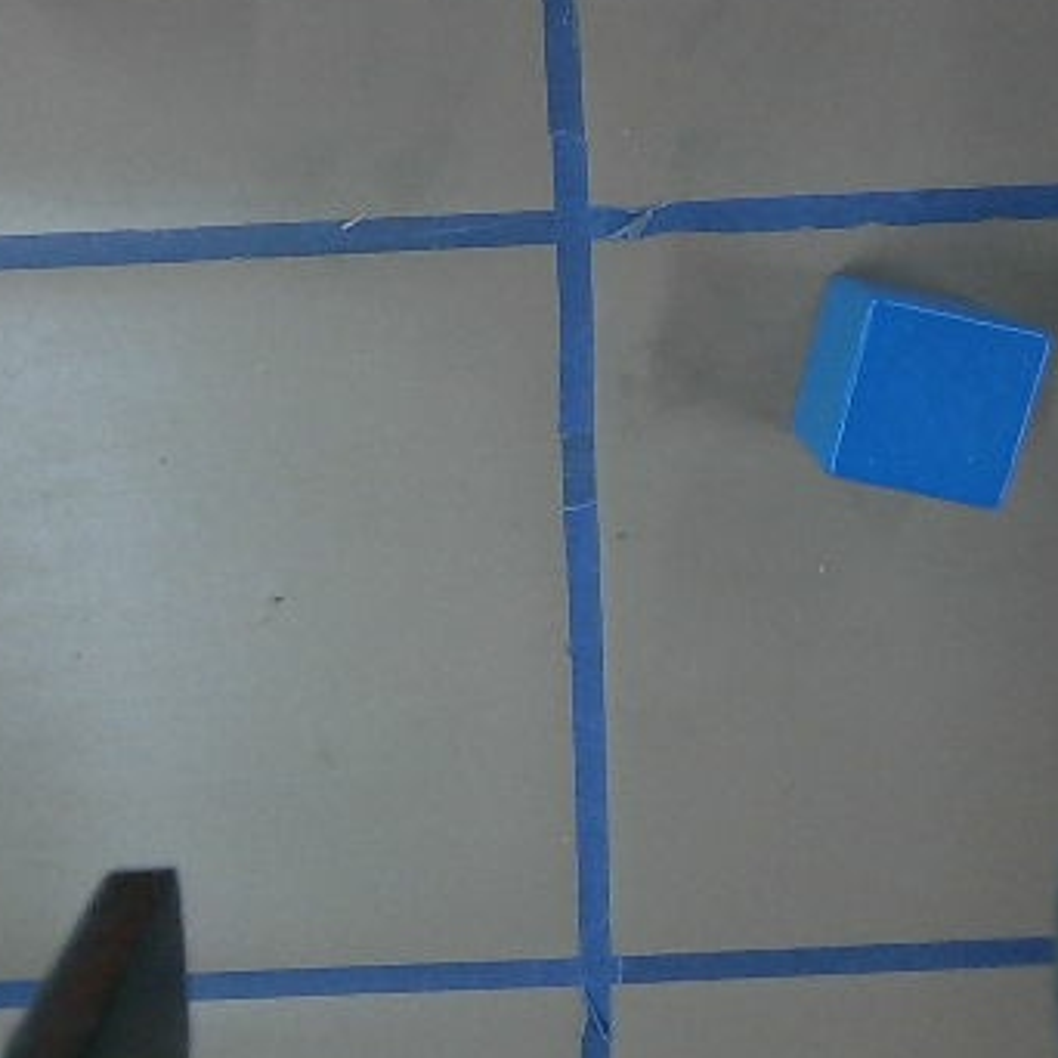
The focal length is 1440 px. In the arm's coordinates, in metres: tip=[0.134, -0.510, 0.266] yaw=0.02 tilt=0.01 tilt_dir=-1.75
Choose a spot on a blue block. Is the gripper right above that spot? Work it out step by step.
Blue block: pixel (920, 388)
Where the gripper would land: (549, 457)
Gap right in the image ≈ 0.096 m
Gap up in the image ≈ 0.025 m
Image right, in the arm's axes = (cos(yaw), sin(yaw)) = (cos(0.02), sin(0.02)) = (1.000, 0.020)
Image up, in the arm's axes = (-sin(yaw), cos(yaw)) = (-0.020, 1.000)
Move = gap right × image right + gap up × image up = 0.096 × (1.000, 0.020) + 0.025 × (-0.020, 1.000) = (0.096, 0.027) m
Target = tip + move = (0.134, -0.510) + (0.096, 0.027) = (0.230, -0.483) m
Distance to move = √(0.096² + 0.027²) = 0.100 m
Lined up (within 0.02 m)? 0.100 ≥ 0.02, so no
